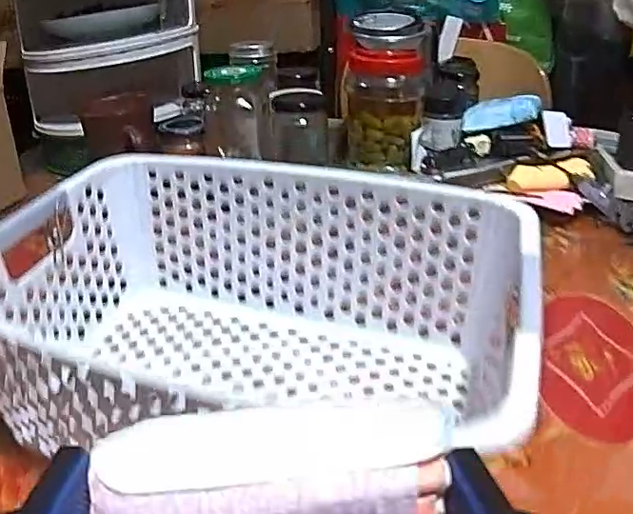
Query: depth of point (348, 249)
Result: 39.7 cm
Query: depth of point (144, 196)
Result: 42.4 cm
Query: depth of point (100, 168)
Result: 40.1 cm
Query: depth of point (539, 486)
Result: 30.3 cm
